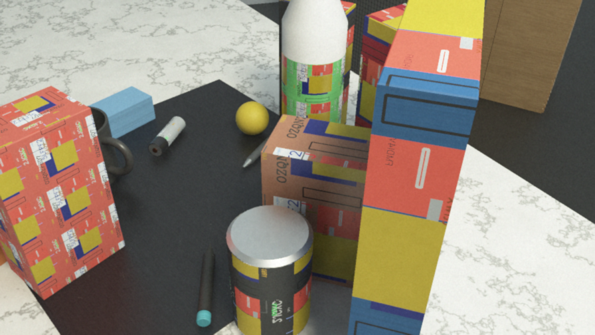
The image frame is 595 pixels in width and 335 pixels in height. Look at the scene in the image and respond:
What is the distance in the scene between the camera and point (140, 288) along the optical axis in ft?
1.804

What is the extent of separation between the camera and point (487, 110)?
2395 mm

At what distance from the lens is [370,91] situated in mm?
649

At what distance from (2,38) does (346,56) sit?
688 mm

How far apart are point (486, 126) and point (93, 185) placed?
6.676 feet

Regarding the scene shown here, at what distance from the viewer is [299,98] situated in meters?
0.648

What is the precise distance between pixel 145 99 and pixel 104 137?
146 millimetres

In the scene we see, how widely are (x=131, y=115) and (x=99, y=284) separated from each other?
0.286 m

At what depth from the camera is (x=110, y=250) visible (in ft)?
1.904

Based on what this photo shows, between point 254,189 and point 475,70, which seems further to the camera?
point 254,189

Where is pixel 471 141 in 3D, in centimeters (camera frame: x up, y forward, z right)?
(10.3, 220.2, 70.1)

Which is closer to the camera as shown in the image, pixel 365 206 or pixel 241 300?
pixel 365 206

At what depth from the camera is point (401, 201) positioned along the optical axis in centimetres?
32.3

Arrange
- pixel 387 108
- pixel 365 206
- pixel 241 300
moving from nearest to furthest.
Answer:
pixel 387 108
pixel 365 206
pixel 241 300

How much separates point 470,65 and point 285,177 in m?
0.227

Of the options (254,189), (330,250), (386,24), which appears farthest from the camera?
(254,189)

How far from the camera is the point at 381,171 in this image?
314 mm

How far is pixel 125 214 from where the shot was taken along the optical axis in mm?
636

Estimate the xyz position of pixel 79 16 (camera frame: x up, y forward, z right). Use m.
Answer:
(0.304, 1.100, -0.440)

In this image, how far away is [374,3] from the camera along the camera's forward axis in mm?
1915

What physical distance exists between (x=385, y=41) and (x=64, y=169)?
0.354 m

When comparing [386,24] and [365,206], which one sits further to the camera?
[386,24]

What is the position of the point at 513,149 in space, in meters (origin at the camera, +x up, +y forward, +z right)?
(0.073, 2.166, 0.859)
